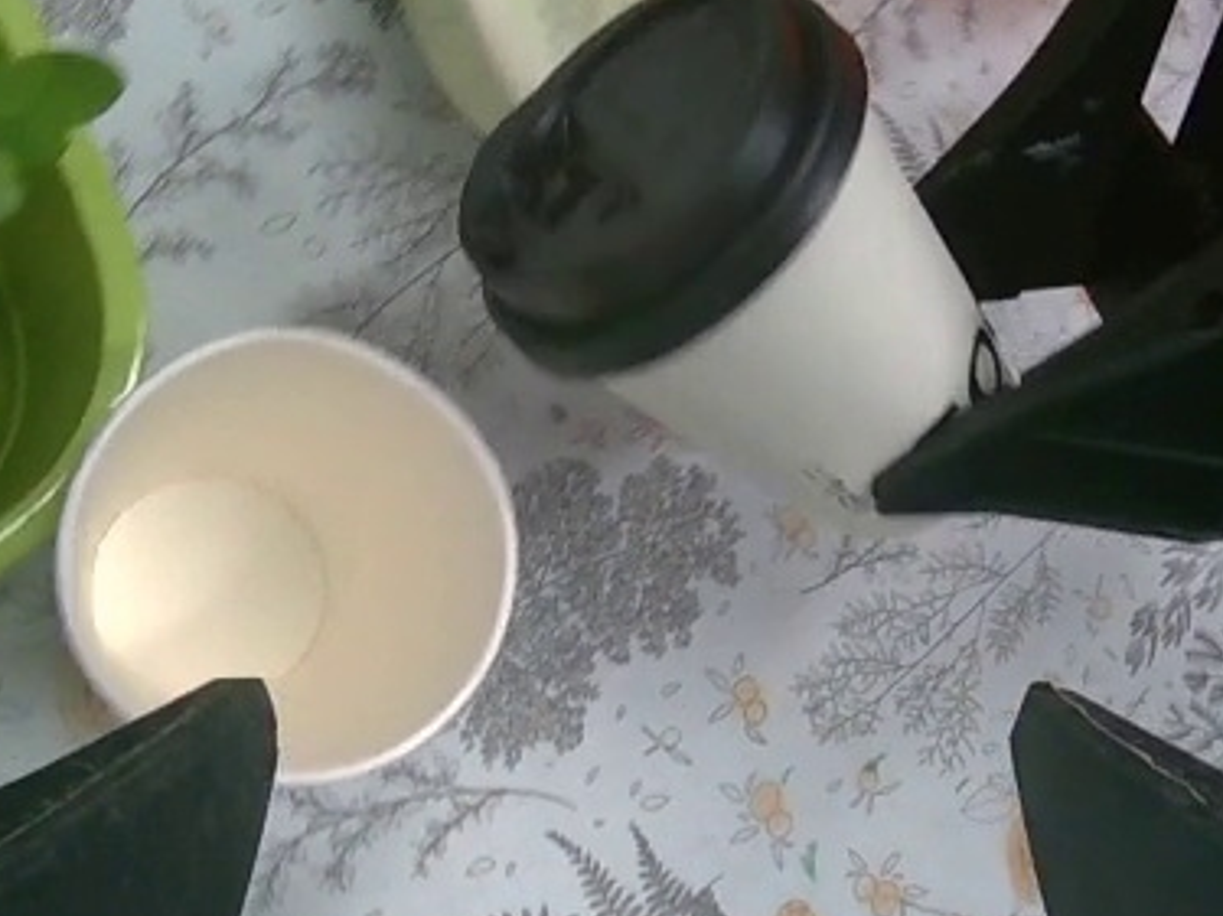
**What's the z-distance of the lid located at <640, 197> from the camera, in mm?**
233 mm

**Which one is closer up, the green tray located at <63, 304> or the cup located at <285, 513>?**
the green tray

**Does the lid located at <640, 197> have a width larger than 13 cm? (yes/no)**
no

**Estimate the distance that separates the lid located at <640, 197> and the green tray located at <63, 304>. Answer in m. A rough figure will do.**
0.14 m

